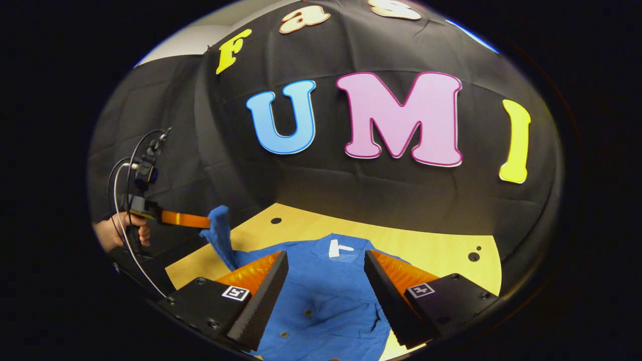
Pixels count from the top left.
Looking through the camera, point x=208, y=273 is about 41 centimetres away.
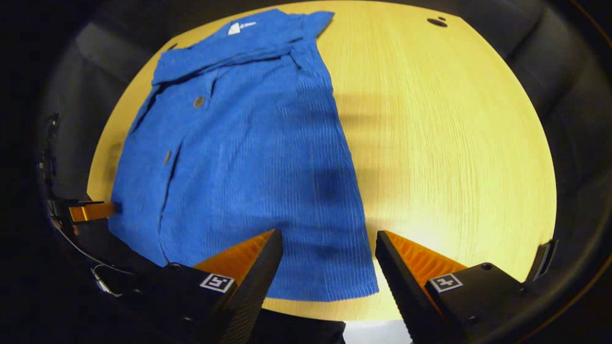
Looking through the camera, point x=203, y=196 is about 20 centimetres away.
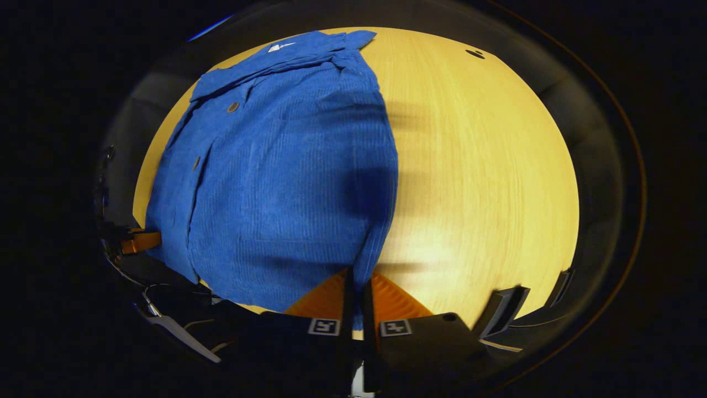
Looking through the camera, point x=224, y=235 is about 15 centimetres away.
